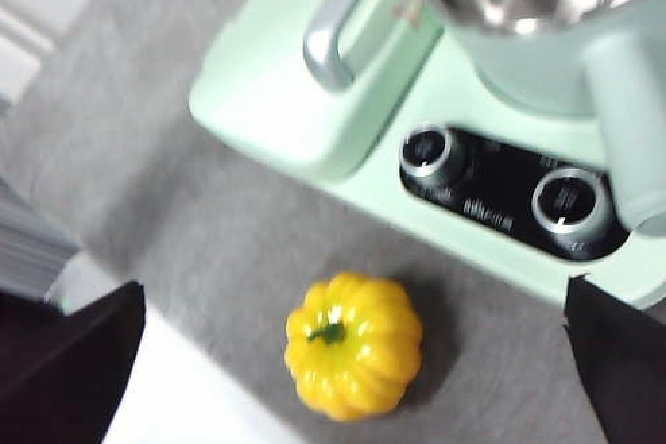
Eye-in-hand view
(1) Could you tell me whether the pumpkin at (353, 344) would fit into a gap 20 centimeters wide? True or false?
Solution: true
